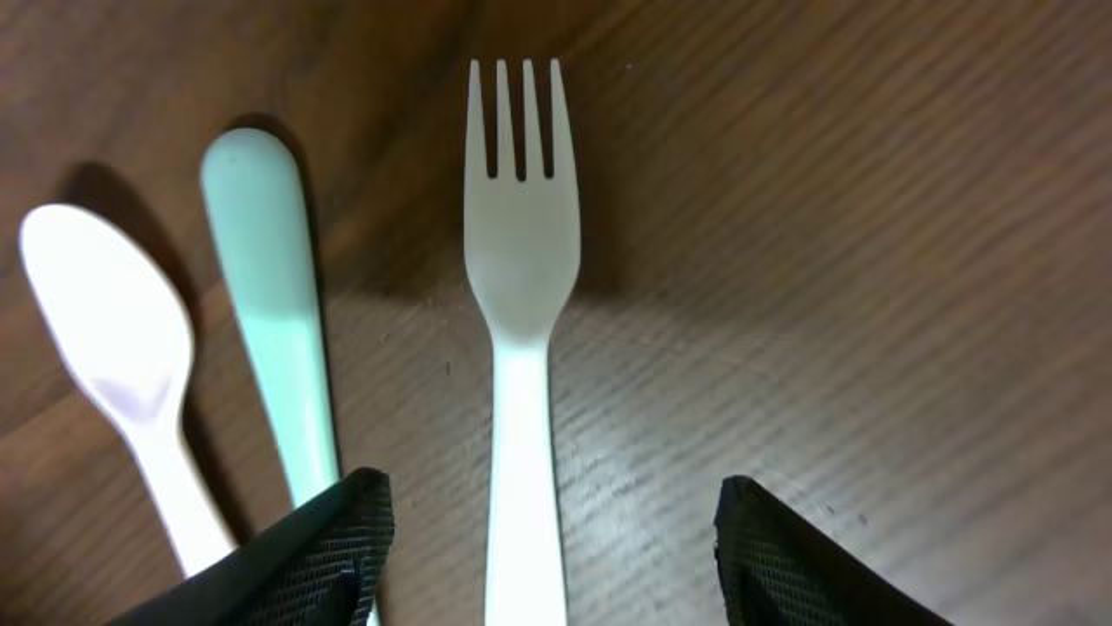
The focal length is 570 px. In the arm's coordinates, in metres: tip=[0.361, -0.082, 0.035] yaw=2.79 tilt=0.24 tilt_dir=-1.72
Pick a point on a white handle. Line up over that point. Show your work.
White handle: at (202, 541)
Where the gripper would land: (560, 415)
Offset right in the picture ~ -0.097 m
Offset up in the picture ~ -0.039 m
Picture right, in the arm's axes = (cos(yaw), sin(yaw)) = (cos(2.79), sin(2.79)) = (-0.939, 0.344)
Picture up, in the arm's axes = (-sin(yaw), cos(yaw)) = (-0.344, -0.939)
Move = offset right * picture right + offset up * picture up = -0.097 * (-0.939, 0.344) + (-0.039) * (-0.344, -0.939) = (0.104, 0.003) m
New position = tip + move = (0.361, -0.082) + (0.104, 0.003) = (0.465, -0.079) m
Length of the move = sqrt(0.104**2 + 0.003**2) = 0.104 m
Already lined up (within 0.02 m)? 0.104 >= 0.02, so no
